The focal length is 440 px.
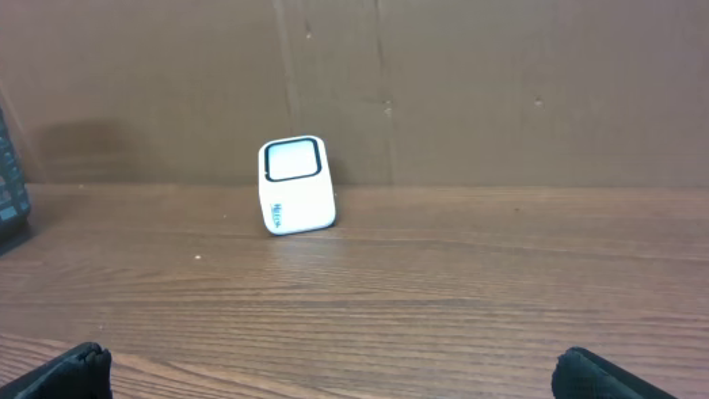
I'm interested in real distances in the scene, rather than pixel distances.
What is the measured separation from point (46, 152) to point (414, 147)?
74.1 cm

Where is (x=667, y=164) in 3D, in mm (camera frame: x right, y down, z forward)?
(379, -42, 537)

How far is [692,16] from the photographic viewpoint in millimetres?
470

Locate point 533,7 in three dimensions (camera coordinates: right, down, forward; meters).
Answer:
(0.205, -0.220, 0.510)

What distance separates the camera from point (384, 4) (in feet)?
1.830

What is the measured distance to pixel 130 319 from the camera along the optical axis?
1.394ft

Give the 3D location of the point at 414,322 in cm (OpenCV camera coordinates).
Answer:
(5.1, 10.6, 37.8)

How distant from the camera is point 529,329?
1.168 feet

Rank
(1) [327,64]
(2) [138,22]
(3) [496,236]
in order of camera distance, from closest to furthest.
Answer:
(3) [496,236], (1) [327,64], (2) [138,22]

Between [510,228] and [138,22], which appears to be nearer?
[510,228]

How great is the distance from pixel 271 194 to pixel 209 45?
28.1cm

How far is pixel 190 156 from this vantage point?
0.756m

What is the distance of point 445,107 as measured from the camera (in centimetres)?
58.9

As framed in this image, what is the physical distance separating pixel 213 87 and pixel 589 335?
0.599 metres

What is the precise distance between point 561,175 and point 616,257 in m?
0.174

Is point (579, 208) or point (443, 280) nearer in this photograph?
point (443, 280)

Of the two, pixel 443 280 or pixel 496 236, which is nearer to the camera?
pixel 443 280

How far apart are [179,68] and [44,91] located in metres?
0.320

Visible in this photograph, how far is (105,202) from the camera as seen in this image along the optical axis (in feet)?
2.409

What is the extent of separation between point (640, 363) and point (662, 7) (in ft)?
1.247

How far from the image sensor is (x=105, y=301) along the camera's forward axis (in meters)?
0.460

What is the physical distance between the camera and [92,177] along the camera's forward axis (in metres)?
0.850

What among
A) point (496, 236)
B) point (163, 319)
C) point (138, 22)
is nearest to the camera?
point (163, 319)
